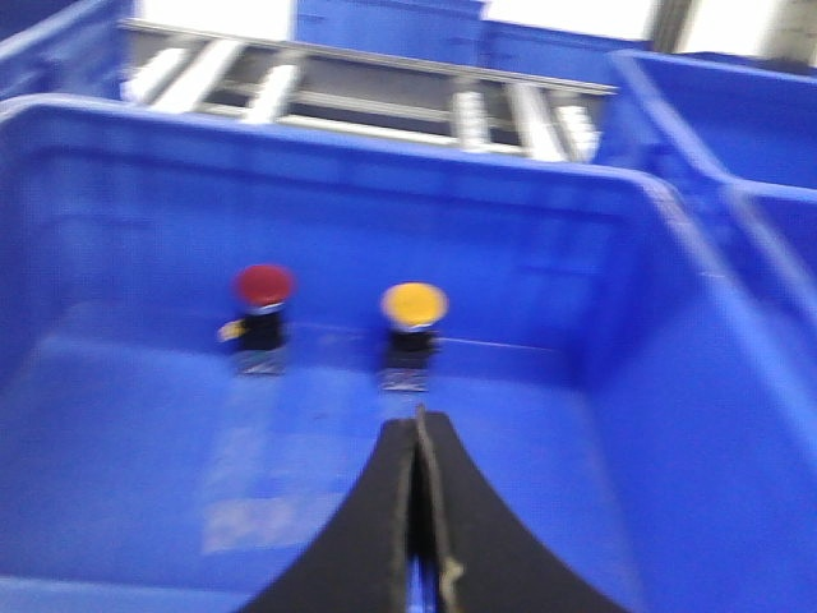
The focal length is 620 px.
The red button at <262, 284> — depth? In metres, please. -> The red button at <262, 284> sits about 0.408 metres away.
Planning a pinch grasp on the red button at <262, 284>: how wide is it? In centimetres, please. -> Roughly 3.6 centimetres.
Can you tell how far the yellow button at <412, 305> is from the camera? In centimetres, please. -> 40.6 centimetres, roughly.
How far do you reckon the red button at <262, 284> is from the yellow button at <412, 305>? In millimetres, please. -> Best guess: 99 millimetres.
